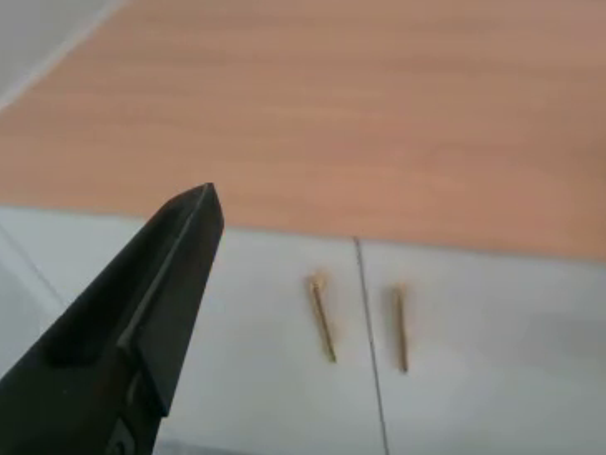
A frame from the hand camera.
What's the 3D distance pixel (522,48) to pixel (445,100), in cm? 14.5
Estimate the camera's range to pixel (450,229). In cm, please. 42.2
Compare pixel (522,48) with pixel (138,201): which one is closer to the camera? pixel (138,201)
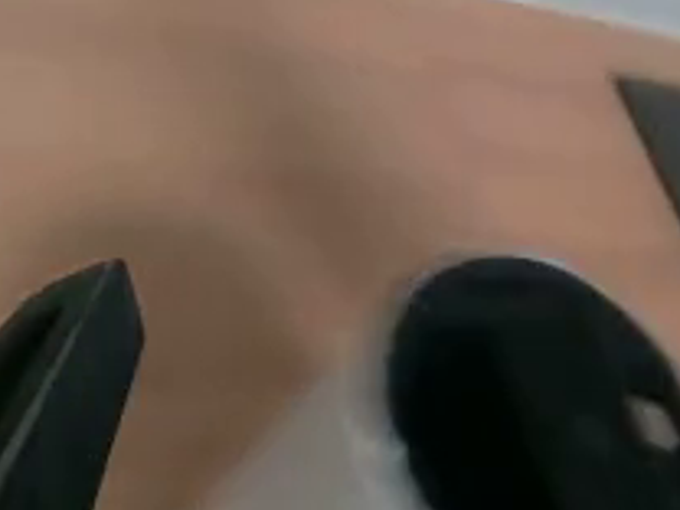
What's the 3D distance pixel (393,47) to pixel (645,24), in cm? 28.9
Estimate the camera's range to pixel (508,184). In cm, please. 75.5
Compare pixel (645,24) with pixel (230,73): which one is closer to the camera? pixel (230,73)
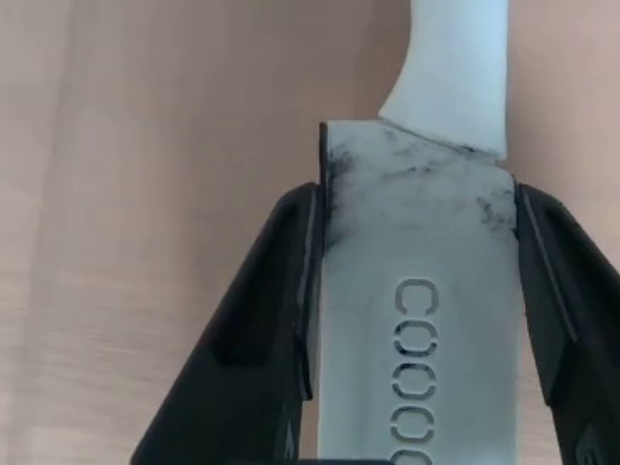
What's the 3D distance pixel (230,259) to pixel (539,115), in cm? 11.9
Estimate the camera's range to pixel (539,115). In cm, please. 18.7
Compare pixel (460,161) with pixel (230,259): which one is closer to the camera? pixel (460,161)
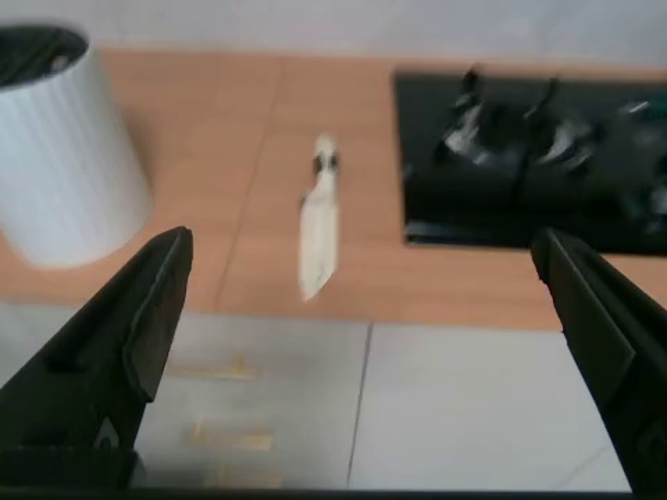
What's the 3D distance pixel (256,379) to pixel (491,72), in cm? 68.8
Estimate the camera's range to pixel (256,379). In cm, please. 64.6
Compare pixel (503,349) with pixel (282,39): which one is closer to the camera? pixel (503,349)
